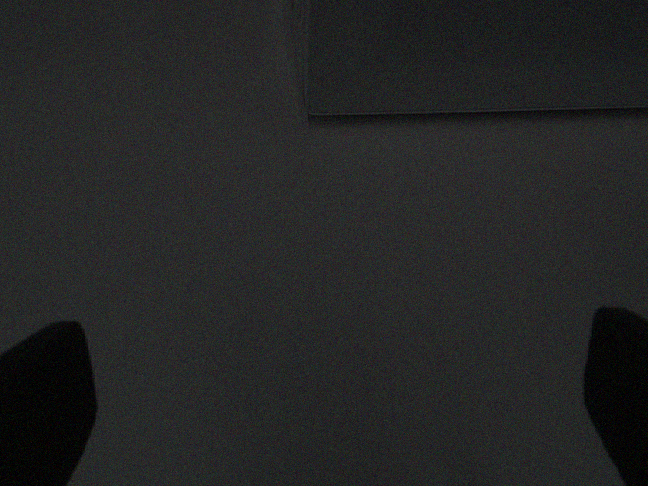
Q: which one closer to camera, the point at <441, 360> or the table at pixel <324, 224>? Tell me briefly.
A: Going with the point at <441, 360>.
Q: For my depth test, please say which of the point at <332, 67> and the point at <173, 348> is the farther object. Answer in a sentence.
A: The point at <332, 67> is further away.
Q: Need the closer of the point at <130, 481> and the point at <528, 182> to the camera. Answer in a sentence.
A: The nearer one is the point at <130, 481>.
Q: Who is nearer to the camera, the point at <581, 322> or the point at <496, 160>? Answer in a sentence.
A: The point at <581, 322> is closest.
